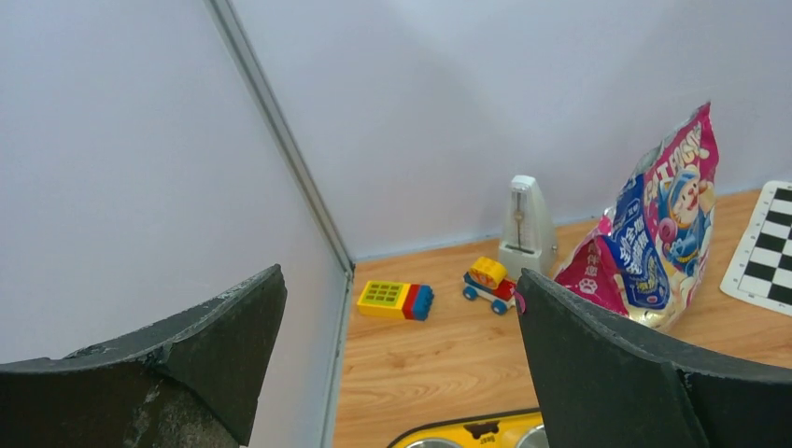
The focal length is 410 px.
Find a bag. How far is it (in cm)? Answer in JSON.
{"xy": [633, 266], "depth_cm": 47.9}
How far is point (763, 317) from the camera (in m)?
0.61
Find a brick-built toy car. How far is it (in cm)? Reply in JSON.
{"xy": [487, 285], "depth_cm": 72.2}
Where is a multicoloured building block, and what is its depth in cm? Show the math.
Position in the image: (391, 299)
Opposite edges: (359, 296), (431, 304)
Size in pixels = √((431 − 359)² + (304 − 296)²) = 72 px
Physical size ≈ 14.6 cm
Distance = focal length × physical size / size in pixels = 410 × 14.6 / 72 = 83.1 cm
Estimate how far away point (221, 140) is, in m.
0.58
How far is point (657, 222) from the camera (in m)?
0.53
